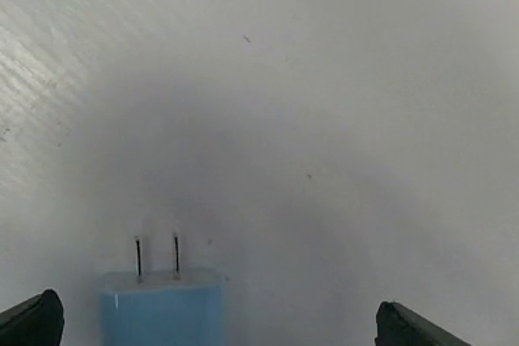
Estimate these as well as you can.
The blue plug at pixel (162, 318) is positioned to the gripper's left.
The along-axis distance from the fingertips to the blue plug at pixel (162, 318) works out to 0.011 metres.
